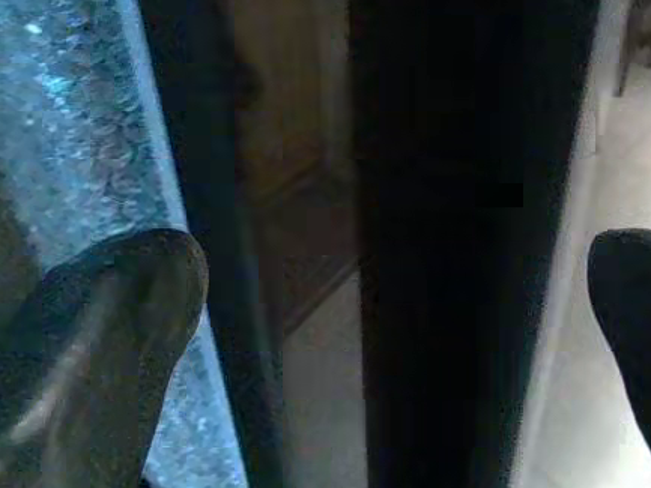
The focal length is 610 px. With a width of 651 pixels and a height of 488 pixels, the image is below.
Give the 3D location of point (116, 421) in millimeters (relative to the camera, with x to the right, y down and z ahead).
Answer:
(-24, 20, 72)

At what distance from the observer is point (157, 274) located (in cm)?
8.5

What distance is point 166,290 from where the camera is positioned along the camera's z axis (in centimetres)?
8.8

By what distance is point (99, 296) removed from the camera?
0.073 m

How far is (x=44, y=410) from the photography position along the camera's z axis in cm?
6.1

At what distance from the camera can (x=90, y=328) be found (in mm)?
69

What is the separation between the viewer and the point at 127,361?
0.247ft

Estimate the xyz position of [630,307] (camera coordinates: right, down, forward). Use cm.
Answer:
(4.5, 0.9, 8.6)

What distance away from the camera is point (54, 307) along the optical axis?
7.0 cm

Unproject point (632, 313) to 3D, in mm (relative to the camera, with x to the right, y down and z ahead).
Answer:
(45, 10, 85)

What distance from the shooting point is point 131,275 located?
0.079 metres

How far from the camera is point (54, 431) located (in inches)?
2.37
